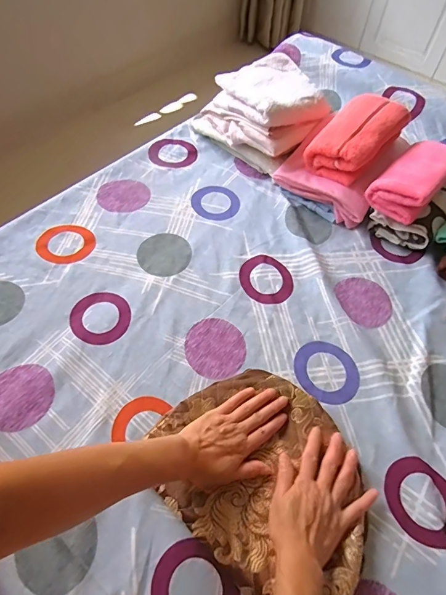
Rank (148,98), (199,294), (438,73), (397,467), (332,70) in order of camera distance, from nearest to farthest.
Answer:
(397,467)
(199,294)
(332,70)
(438,73)
(148,98)

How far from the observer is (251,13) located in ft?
5.588

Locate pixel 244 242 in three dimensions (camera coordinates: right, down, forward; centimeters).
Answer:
(3.9, -9.6, 67.3)

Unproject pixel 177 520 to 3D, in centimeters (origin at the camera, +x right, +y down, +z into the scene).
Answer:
(-5.3, 26.0, 44.6)

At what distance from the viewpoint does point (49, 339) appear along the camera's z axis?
1.858ft

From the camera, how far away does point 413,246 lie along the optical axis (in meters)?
0.652

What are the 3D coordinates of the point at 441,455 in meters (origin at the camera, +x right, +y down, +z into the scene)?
(0.279, 0.201, 0.487)

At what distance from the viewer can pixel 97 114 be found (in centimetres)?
163.3

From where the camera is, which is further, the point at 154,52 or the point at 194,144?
the point at 154,52

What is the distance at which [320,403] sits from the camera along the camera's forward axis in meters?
0.511

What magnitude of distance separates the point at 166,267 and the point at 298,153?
0.336 m

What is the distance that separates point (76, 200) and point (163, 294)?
27.3 cm

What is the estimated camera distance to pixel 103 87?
5.169 feet

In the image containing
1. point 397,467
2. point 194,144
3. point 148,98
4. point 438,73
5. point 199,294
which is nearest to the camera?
point 397,467

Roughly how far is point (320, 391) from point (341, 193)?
0.351m

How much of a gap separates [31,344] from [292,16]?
71.55 inches

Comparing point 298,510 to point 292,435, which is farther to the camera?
point 292,435

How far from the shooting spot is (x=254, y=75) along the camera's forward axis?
0.752m

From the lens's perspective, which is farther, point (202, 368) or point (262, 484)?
point (202, 368)

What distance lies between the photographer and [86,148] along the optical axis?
1.734 meters

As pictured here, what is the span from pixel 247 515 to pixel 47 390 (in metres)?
0.306

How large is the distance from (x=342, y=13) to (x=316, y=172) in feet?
4.502

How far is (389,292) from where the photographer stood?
62.4 cm
